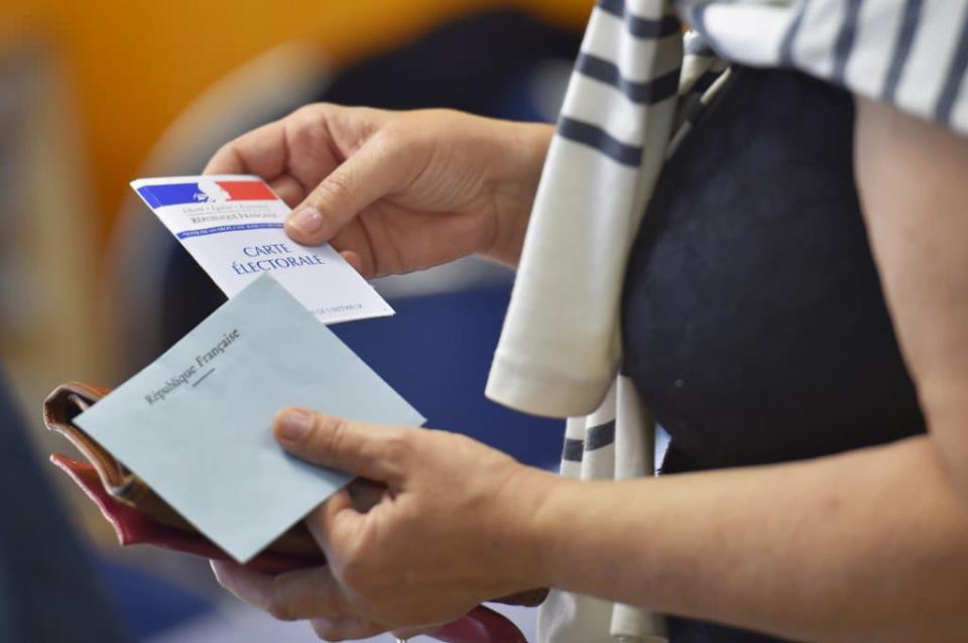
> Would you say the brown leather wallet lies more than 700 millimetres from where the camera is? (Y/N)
Y
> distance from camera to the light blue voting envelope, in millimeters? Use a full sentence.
Relative to the camera, the light blue voting envelope sits at a depth of 1064 millimetres.
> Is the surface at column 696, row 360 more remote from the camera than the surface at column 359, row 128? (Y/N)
N
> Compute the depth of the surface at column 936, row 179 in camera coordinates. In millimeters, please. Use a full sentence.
Relative to the camera, the surface at column 936, row 179 sits at a depth of 871 millimetres.
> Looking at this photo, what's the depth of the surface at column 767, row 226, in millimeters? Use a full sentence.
The surface at column 767, row 226 appears at a camera distance of 978 millimetres.
